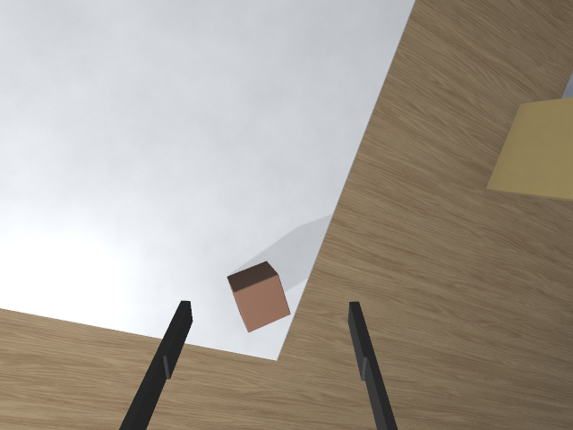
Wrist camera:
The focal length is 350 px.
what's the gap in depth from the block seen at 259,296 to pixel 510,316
145 cm.
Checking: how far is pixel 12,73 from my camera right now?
26 cm.
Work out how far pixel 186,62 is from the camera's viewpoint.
29 cm.
